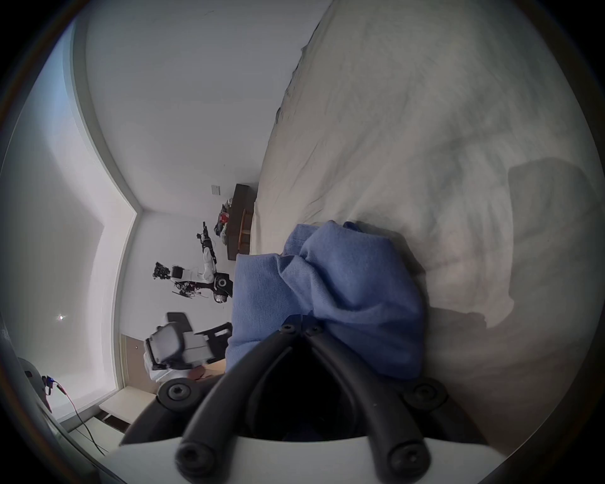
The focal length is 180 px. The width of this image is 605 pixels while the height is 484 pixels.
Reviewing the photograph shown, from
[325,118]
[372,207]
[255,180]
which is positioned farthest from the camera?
[255,180]

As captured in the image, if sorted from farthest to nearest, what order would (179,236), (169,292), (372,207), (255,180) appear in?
(179,236), (169,292), (255,180), (372,207)

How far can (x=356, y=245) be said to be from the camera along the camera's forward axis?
0.09 meters

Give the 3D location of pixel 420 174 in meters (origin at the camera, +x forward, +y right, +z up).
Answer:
(0.068, 0.055, 0.032)

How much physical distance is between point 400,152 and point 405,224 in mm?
40

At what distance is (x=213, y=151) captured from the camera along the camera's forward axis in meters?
1.37

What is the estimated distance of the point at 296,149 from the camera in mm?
315

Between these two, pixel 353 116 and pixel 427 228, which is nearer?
pixel 427 228

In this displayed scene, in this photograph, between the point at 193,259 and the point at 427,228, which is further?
the point at 193,259

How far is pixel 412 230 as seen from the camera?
0.238ft

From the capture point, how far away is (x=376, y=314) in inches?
2.82

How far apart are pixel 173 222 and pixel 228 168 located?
1.48 metres

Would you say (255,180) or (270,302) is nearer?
(270,302)

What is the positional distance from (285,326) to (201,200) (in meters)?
2.42

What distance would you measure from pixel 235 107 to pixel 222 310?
7.530 feet

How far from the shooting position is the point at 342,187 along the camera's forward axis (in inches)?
5.46

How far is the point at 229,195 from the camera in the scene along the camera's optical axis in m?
1.99

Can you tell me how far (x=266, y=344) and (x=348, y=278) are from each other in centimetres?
5.1

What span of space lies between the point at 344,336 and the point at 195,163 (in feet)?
6.43

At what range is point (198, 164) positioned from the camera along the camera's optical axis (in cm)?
148.7

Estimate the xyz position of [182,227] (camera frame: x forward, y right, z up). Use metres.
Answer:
(2.303, -1.804, 0.231)

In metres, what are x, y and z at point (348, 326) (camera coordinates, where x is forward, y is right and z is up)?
(0.079, 0.022, -0.041)

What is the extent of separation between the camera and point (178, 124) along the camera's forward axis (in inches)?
40.66
